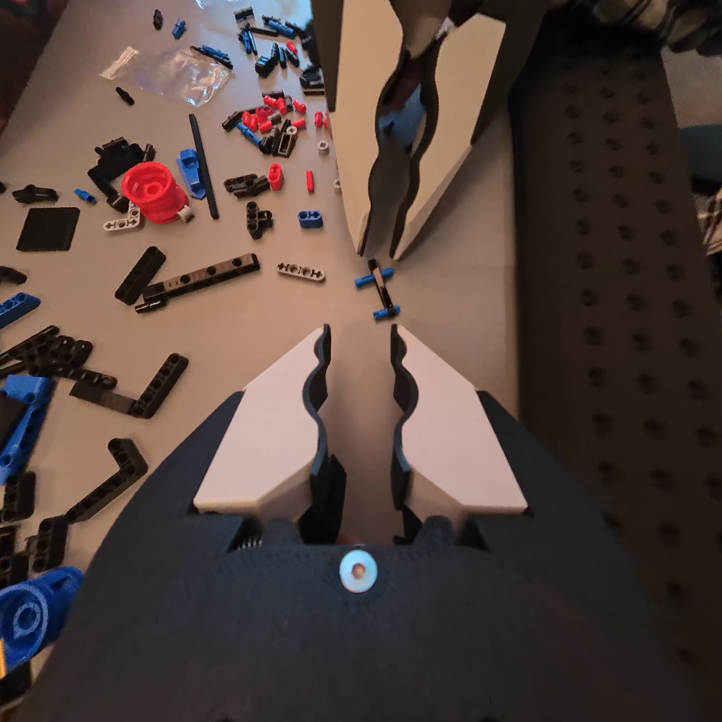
the thin beam seen at (x=381, y=284) camera distance	17.9 cm
point (x=658, y=23) distance from lens	19.6 cm
point (x=509, y=490) distance from lens	6.5 cm
point (x=390, y=246) behind point (x=434, y=512) (depth)	12.6 cm
deeper object, point (x=197, y=80) vs the table seen at (x=250, y=335)	point (x=197, y=80)
point (x=80, y=65) or point (x=234, y=226) nearer camera	point (x=234, y=226)
3D dist the table seen at (x=250, y=335) to the thin beam seen at (x=381, y=284)	8.3 cm
